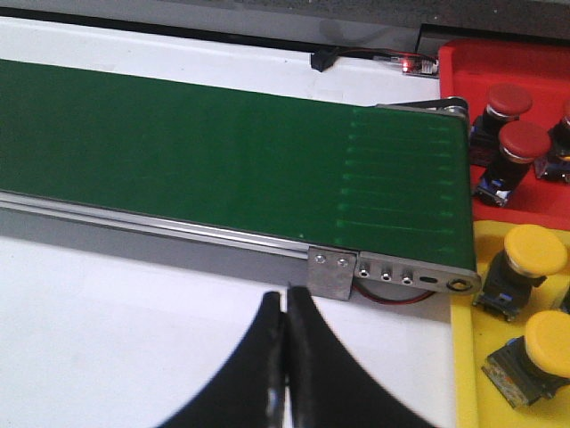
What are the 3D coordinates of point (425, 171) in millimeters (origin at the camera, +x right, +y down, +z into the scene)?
(110, -25, 337)

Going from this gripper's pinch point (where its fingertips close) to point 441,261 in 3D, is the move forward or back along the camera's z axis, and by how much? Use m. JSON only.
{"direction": "forward", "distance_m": 0.173}

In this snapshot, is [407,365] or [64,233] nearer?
[407,365]

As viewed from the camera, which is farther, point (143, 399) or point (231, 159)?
point (231, 159)

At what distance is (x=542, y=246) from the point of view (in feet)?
0.941

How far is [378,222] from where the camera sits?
0.309 m

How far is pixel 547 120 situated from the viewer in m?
0.470

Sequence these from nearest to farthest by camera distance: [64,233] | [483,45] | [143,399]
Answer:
[143,399], [64,233], [483,45]

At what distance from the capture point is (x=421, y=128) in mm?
365

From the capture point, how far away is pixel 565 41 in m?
0.482

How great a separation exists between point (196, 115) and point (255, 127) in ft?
0.176

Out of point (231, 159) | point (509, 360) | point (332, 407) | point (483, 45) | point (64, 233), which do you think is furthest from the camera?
point (483, 45)

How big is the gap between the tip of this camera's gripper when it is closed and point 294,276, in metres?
0.248

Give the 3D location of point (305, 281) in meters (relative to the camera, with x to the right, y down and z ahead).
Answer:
(0.019, 0.063, 0.358)

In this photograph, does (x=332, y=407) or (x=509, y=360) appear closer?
(x=332, y=407)

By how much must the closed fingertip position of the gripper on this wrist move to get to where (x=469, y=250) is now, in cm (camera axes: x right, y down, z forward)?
(12.2, -0.1, 17.8)

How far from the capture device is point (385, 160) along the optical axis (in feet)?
1.131

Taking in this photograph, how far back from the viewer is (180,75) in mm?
529

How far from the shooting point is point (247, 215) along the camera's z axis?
315mm

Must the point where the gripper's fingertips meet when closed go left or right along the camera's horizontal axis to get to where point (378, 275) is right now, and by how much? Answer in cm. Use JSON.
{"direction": "right", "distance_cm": 6.2}

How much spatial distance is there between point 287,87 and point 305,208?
0.781ft

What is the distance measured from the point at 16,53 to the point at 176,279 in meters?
0.407

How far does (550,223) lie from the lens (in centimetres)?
35.5

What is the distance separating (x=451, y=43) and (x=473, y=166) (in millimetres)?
162

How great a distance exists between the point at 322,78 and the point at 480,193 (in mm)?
228

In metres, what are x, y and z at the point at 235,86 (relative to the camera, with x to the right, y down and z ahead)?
(-0.055, -0.138, 0.515)

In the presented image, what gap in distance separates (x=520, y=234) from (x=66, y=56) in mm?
542
